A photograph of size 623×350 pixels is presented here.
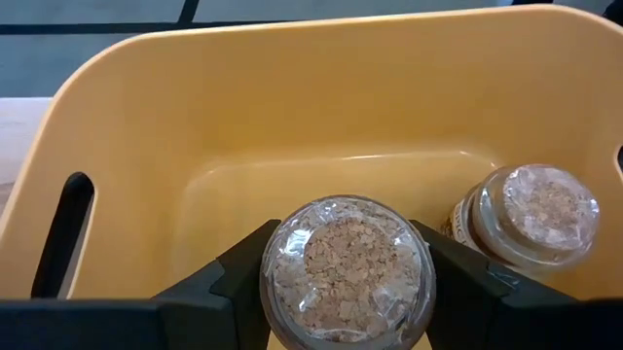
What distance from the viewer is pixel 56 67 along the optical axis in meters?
1.394

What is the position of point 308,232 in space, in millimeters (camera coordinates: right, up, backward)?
(-1, -12, -71)

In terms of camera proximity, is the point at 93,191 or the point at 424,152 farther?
the point at 424,152

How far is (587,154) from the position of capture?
0.124 meters

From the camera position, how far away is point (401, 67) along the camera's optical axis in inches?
5.11

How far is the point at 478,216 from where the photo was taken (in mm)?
113

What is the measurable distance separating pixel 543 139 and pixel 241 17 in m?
1.638

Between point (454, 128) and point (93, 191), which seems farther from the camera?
point (454, 128)

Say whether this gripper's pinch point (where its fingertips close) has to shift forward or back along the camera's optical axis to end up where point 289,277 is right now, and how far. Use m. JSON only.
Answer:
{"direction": "back", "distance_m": 0.042}

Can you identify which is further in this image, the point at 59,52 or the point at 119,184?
the point at 59,52

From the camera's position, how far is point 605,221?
0.385 feet

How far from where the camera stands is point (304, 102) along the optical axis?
0.474 feet

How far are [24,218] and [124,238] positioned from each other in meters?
0.041

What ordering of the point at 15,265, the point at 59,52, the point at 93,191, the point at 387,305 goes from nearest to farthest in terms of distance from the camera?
the point at 387,305, the point at 15,265, the point at 93,191, the point at 59,52

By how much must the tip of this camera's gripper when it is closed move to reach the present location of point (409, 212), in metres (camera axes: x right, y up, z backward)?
(0.039, 0.001, -0.054)

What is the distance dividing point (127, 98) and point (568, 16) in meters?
0.167

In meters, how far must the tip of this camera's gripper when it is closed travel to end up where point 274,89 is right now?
0.069

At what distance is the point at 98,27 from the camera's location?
1499 millimetres

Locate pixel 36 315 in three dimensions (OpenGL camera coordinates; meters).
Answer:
(-0.031, -0.015, -0.035)

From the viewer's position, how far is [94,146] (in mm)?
118

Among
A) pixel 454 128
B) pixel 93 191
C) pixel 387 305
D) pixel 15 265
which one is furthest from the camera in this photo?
pixel 454 128

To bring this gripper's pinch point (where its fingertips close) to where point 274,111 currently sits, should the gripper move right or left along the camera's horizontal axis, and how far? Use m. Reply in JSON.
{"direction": "left", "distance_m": 0.028}

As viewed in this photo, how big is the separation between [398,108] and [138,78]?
0.112 metres

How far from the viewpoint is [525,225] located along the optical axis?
10.2 centimetres

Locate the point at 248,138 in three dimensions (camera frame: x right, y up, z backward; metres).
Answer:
(-0.034, 0.020, -0.163)

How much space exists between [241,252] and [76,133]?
0.081 m

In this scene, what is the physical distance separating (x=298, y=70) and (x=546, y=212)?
0.339ft
